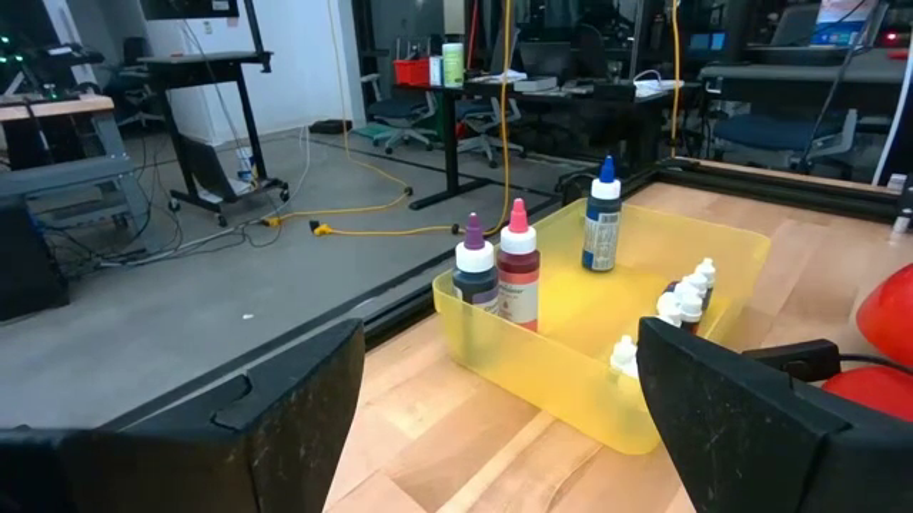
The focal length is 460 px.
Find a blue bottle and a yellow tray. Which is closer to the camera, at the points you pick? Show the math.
Blue bottle: pixel (604, 204), depth ≈ 46.2 cm
Yellow tray: pixel (547, 365), depth ≈ 30.1 cm
Compare the depths: 30.1 < 46.2
Answer: yellow tray
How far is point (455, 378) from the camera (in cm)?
36.0
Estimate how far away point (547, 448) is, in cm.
29.7
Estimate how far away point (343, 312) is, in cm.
204.6
